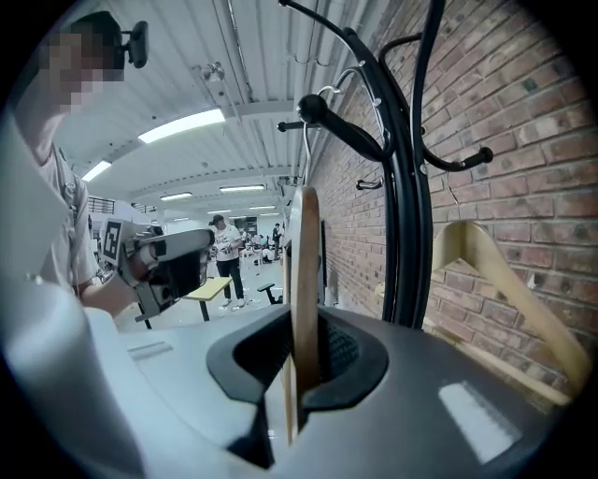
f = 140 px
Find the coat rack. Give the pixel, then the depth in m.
(411, 188), 0.12 metres
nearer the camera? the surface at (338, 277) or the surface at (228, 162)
the surface at (338, 277)
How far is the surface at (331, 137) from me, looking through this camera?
1.44 metres
